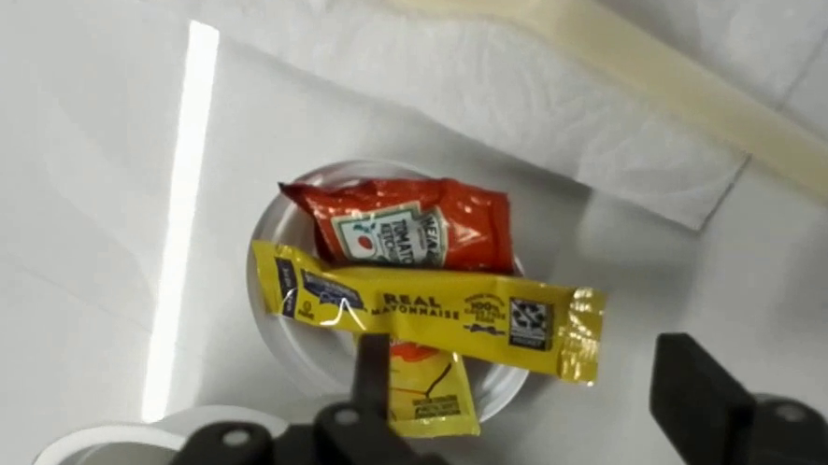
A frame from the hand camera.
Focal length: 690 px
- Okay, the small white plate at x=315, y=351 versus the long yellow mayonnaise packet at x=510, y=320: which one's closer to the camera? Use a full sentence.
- Of the two, the small white plate at x=315, y=351 and the long yellow mayonnaise packet at x=510, y=320, the one nearest the camera is the long yellow mayonnaise packet.
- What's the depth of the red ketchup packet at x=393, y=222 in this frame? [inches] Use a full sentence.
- The range from the camera to the red ketchup packet at x=393, y=222 is 7.4 in.
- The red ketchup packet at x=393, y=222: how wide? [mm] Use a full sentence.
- To grasp the red ketchup packet at x=393, y=222, the gripper must open about 24 mm.
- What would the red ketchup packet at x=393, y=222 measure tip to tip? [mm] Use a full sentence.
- The estimate for the length of the red ketchup packet at x=393, y=222 is 55 mm.
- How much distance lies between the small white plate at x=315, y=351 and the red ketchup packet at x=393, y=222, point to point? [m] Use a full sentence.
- The small white plate at x=315, y=351 and the red ketchup packet at x=393, y=222 are 0.062 m apart.
